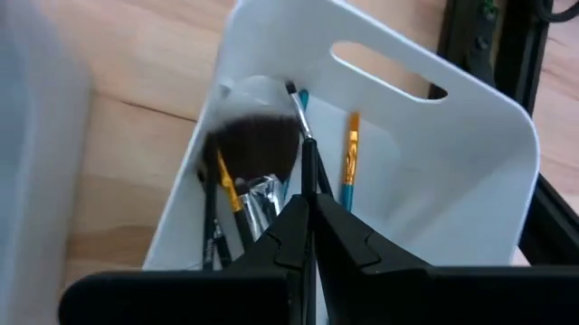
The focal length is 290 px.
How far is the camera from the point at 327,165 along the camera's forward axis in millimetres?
183

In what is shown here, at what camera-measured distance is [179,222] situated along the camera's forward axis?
161 mm

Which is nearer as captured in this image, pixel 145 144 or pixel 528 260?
pixel 528 260

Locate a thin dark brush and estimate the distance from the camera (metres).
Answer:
[301, 116], 0.174 metres

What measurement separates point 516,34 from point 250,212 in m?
0.22

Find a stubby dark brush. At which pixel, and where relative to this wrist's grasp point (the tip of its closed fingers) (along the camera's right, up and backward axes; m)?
[253,143], offset (-0.031, 0.030, -0.059)

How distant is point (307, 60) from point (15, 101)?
139mm

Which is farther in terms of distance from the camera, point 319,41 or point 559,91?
point 559,91

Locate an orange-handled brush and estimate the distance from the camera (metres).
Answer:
(351,143), 0.183 metres

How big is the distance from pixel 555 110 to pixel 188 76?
0.946ft

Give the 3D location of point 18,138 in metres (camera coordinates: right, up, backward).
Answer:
(-0.128, 0.012, -0.138)

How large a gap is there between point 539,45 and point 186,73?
0.24m

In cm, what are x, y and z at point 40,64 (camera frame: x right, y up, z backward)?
(-11.9, 4.7, -13.9)

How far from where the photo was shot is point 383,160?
193 millimetres

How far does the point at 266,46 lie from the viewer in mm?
133

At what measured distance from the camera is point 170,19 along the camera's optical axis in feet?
0.52

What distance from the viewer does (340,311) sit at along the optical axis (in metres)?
0.07

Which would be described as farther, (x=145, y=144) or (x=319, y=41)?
(x=145, y=144)

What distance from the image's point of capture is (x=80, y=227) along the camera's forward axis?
0.15 meters

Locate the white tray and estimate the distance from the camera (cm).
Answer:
[452, 154], 15.7 cm

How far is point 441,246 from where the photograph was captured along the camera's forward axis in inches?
5.96
